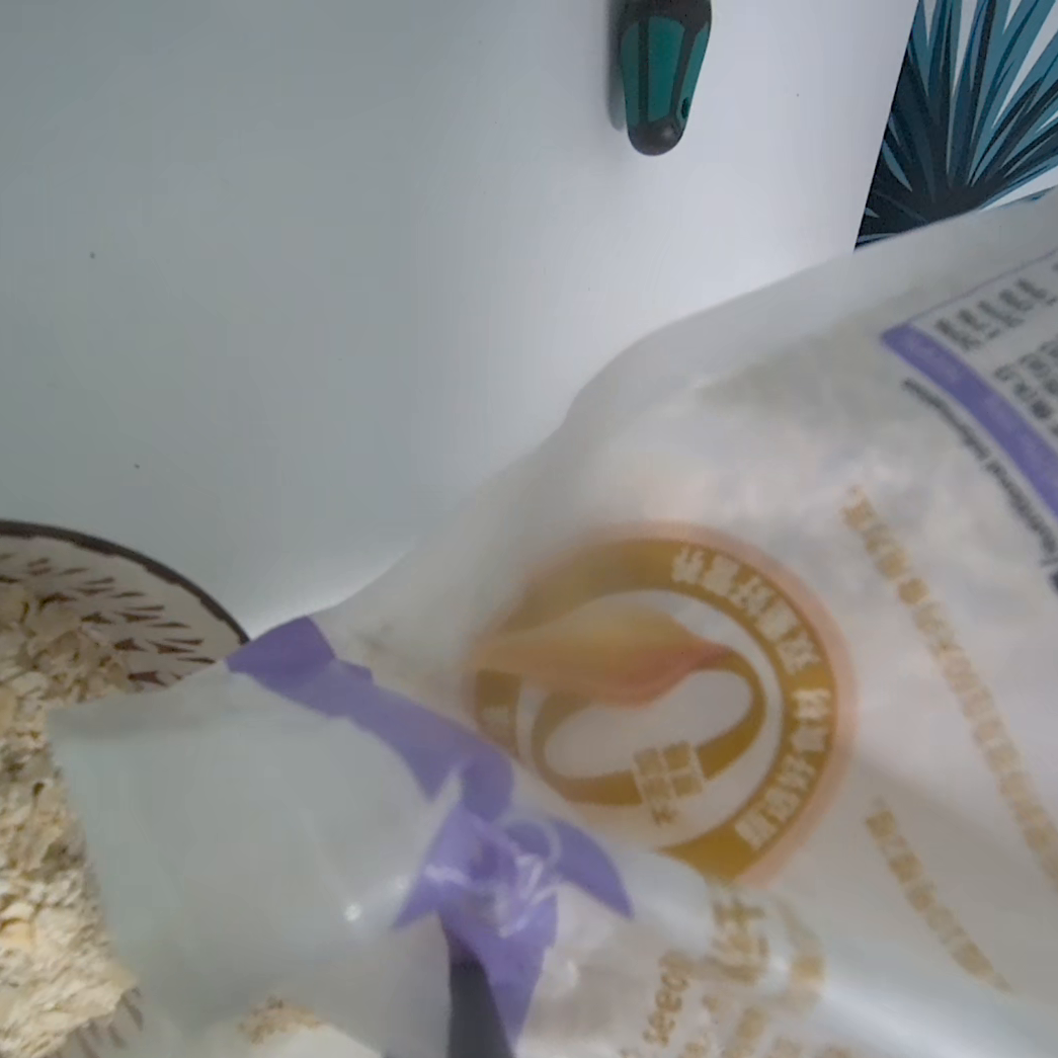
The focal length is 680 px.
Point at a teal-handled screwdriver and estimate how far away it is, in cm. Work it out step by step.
Position in the image: (662, 94)
Endpoints: (621, 77), (697, 77)
Size in pixels = 697 − 621 = 76 px
Real size ≈ 2.6 cm
Depth = focal length × real size ÷ size in pixels = 680 × 2.6 ÷ 76 = 23.3 cm
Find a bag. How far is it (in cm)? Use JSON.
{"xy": [838, 727], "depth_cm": 8.4}
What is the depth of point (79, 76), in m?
0.130
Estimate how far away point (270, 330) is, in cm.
17.4
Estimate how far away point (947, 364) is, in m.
0.087
